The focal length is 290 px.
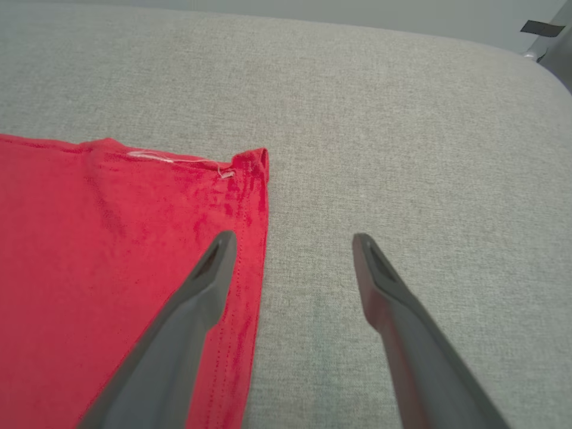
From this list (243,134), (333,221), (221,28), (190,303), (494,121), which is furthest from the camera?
(221,28)

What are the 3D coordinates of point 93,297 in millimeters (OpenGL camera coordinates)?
(-101, -43, -150)

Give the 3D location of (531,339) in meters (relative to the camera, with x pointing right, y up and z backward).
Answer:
(0.142, -0.073, -0.165)

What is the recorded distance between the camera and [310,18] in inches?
18.70

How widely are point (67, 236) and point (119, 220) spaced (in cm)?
3.0

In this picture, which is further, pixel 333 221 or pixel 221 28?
pixel 221 28

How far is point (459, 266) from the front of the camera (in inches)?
7.04

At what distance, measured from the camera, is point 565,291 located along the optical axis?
0.592 ft

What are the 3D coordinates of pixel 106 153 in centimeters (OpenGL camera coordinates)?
(-11.4, 3.9, -18.2)

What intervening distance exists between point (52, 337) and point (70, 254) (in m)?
0.043

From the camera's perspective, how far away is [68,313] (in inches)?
5.78

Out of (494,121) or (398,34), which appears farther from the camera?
(398,34)

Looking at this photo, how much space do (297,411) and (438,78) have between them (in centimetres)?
28.2

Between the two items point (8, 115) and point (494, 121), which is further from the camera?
point (494, 121)

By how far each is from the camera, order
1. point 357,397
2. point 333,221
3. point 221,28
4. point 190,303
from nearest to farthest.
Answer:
point 190,303 → point 357,397 → point 333,221 → point 221,28

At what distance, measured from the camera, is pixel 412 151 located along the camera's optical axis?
0.705ft

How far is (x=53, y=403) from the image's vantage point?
0.433 ft

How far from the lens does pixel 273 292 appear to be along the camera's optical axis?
0.162m

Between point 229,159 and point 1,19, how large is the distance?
11.37 inches

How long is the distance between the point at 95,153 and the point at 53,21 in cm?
19.3

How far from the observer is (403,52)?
277mm

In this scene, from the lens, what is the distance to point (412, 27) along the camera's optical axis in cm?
47.6
